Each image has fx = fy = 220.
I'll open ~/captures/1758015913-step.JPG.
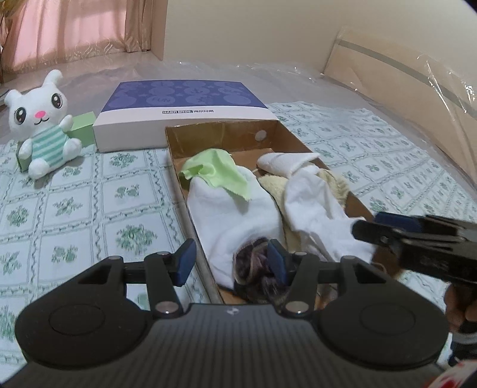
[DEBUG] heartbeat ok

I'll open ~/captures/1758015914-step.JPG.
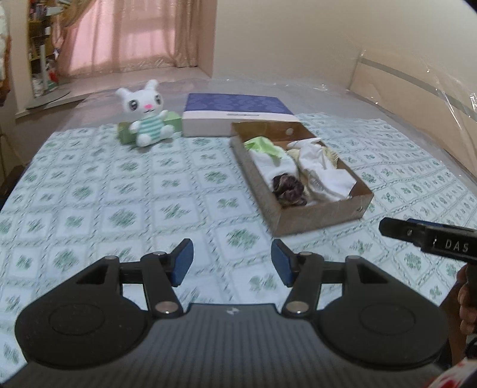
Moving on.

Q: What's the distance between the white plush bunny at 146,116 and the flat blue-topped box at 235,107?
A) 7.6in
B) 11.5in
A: B) 11.5in
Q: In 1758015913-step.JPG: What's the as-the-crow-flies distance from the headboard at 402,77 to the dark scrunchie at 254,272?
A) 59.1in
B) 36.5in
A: A) 59.1in
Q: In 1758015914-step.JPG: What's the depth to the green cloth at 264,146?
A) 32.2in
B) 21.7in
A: B) 21.7in
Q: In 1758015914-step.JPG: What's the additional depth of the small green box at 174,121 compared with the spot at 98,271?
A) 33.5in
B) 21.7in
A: B) 21.7in
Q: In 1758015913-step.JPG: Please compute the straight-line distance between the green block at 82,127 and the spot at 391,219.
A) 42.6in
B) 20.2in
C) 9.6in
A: B) 20.2in
